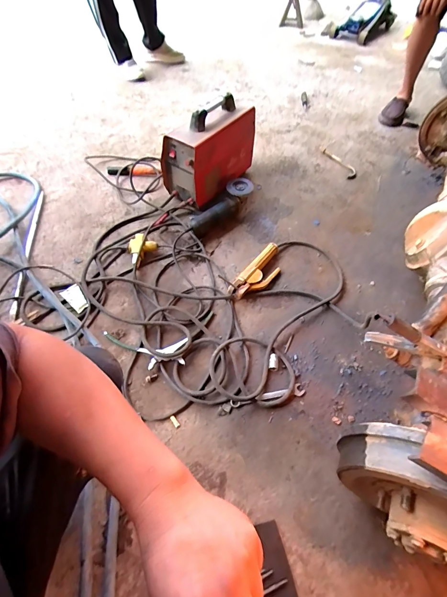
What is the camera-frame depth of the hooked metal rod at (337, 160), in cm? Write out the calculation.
Opposite edges: (324, 147), (355, 178)
Physical span across the view ≈ 19.0 cm
Span in pixels = √((355 − 324)² + (178 − 147)²) = 44 px
Focal length ≈ 310 px
Distance = focal length × physical span ÷ span in pixels = 310 × 19.0 ÷ 44 = 133.9 cm
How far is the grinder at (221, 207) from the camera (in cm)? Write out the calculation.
Opposite edges: (194, 234), (251, 181)
Physical span across the view ≈ 27.2 cm
Span in pixels = √((251 − 194)² + (234 − 181)²) = 78 px
Distance = focal length × physical span ÷ span in pixels = 310 × 27.2 ÷ 78 = 108.1 cm
